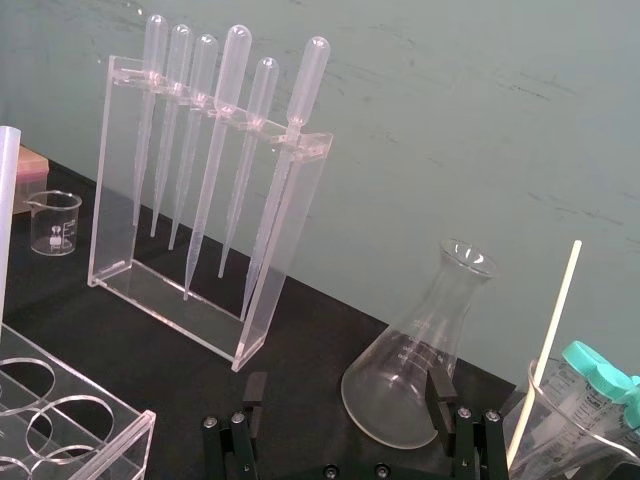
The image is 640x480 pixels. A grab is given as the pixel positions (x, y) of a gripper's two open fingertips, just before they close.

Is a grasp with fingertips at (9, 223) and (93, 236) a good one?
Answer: Yes

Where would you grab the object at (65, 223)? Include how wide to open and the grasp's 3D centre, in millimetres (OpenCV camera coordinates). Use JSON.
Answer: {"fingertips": [[28, 237], [79, 219]], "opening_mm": 55, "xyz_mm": [-248, -17, 361]}

